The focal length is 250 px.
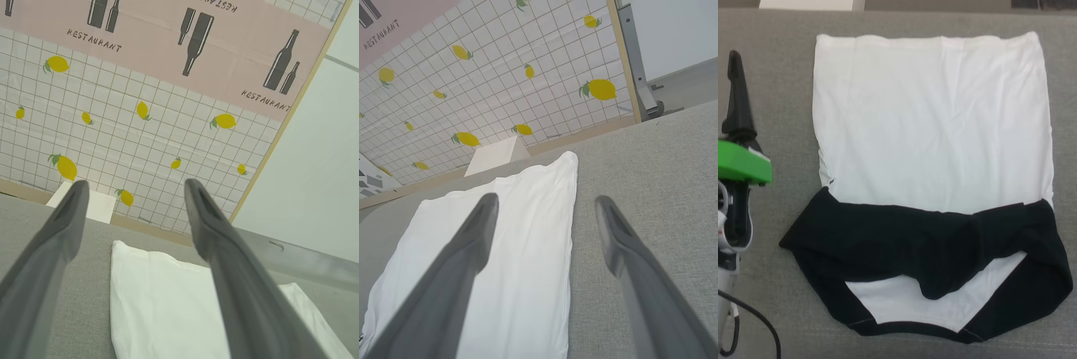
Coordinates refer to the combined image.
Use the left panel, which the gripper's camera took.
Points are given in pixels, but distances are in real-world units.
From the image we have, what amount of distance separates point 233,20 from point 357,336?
0.809 meters

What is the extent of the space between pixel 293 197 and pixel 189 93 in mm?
728

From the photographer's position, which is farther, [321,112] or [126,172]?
[321,112]

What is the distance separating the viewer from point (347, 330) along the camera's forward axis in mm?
450

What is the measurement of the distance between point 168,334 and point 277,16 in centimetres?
88.4

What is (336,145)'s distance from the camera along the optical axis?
3.759 ft

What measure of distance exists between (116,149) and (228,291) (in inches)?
33.20

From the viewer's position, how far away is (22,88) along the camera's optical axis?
28.78 inches

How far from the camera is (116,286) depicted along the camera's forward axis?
31.9 centimetres

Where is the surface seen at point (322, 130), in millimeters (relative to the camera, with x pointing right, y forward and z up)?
(574, 1107, 200)

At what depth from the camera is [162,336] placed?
0.945 feet

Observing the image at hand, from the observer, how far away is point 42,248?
7.2 centimetres

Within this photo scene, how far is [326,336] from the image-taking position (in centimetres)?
41.4

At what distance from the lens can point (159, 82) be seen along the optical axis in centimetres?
79.5

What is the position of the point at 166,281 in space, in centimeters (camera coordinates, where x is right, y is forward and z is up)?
(-1.9, 36.5, -15.0)

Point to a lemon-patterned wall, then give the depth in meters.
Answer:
(108, 124), 0.827 meters

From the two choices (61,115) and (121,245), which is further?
(61,115)

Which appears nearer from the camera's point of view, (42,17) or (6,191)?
(42,17)
